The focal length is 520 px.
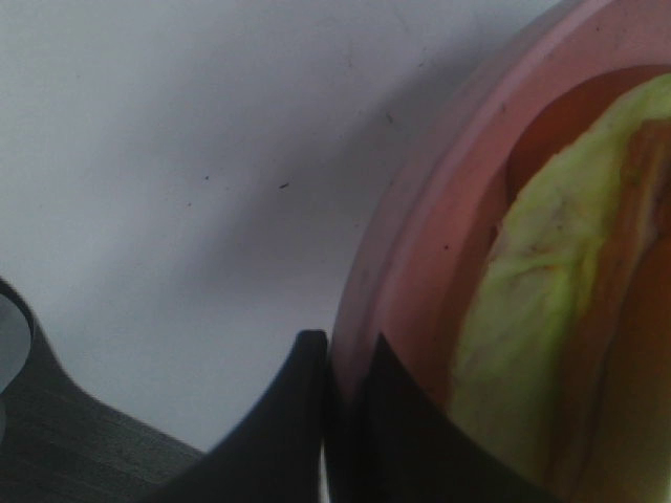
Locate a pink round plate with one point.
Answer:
(419, 241)

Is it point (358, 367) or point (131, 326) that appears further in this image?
point (131, 326)

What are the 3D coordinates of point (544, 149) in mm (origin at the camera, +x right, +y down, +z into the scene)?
(45, -18, 113)

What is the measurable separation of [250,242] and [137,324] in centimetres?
5.3

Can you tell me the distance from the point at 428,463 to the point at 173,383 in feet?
0.56

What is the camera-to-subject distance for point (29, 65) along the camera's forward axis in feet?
0.56

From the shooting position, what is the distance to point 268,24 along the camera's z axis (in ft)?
0.64

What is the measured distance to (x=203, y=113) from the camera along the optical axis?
0.640 feet

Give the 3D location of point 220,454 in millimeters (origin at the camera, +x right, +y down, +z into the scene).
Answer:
(-15, 30, 71)

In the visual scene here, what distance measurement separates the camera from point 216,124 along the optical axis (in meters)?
0.20

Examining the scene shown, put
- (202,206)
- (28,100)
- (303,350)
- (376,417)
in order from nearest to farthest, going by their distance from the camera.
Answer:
(376,417)
(303,350)
(28,100)
(202,206)

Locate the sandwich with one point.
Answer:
(545, 315)

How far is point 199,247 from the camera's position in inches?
8.15

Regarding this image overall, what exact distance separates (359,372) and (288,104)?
13.6 cm

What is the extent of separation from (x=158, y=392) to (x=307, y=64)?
14.5 centimetres

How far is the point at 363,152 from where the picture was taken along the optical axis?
0.734ft

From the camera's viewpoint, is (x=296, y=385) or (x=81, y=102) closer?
(x=296, y=385)

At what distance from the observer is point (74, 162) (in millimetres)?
183

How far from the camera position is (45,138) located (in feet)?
0.58
